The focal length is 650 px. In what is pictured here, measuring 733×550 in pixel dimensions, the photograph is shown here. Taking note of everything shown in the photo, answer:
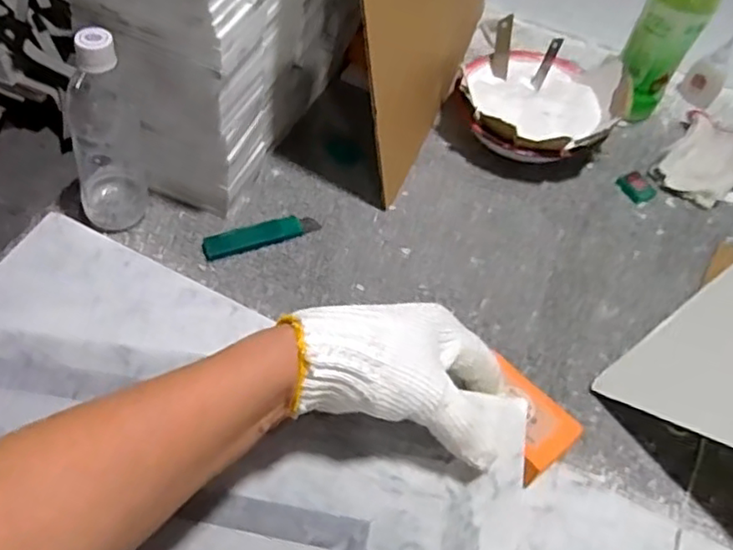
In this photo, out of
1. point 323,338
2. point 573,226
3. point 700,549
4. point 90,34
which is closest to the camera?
point 323,338

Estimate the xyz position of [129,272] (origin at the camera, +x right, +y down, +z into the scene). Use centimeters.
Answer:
(-22.7, -0.2, 59.4)

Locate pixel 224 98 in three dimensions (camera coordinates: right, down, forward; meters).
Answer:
(-0.120, -0.149, 0.526)

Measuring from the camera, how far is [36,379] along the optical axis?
0.423m

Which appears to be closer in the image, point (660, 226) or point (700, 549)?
point (700, 549)

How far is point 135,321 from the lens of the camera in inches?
22.45

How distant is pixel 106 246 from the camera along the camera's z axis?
1.977 feet

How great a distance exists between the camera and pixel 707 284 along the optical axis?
0.686 meters

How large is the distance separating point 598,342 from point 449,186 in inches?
8.53

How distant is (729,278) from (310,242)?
1.318 ft

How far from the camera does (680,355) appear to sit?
631 millimetres

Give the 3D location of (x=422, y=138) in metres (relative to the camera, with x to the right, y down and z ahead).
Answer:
(0.061, -0.158, 0.756)

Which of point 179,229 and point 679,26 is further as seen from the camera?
point 679,26

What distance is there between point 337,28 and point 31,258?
1.387 ft

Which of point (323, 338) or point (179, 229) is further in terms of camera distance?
point (179, 229)

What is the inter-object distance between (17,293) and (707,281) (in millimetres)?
671

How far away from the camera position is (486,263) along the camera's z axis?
0.675 meters

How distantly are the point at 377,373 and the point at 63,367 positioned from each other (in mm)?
228

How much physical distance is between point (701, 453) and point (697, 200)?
29.2cm

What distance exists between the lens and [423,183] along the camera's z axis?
726mm

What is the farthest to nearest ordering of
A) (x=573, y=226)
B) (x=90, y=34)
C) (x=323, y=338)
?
(x=573, y=226)
(x=90, y=34)
(x=323, y=338)

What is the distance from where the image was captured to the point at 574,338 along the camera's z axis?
2.096ft

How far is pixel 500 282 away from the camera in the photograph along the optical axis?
66.2cm
